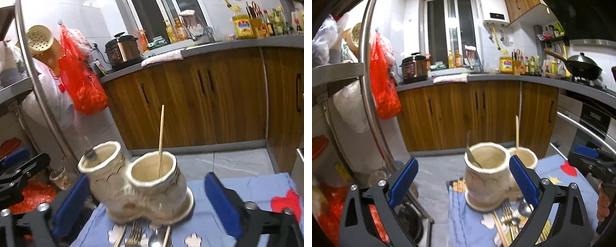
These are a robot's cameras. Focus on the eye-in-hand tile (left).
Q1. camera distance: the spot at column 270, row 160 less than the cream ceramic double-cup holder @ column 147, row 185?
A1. No.

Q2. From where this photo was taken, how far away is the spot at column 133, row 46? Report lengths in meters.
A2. 1.128 meters.

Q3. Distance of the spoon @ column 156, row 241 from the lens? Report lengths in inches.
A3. 8.0 inches.

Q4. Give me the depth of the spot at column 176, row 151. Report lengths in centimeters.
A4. 122.5 centimeters.

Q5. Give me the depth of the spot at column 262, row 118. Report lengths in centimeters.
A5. 84.2 centimeters.

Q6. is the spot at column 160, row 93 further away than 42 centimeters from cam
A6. Yes.

